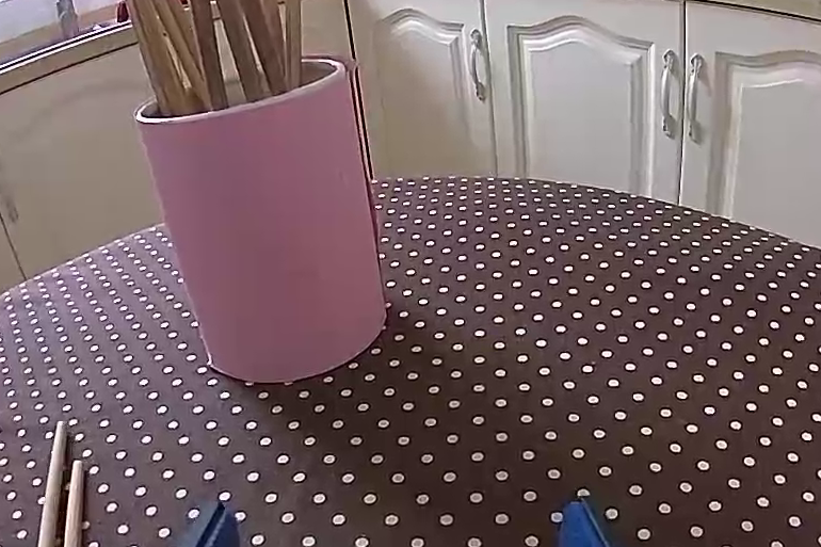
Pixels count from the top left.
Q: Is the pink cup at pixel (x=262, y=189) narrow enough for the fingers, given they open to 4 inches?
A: Yes
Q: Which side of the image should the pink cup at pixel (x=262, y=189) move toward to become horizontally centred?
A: Right
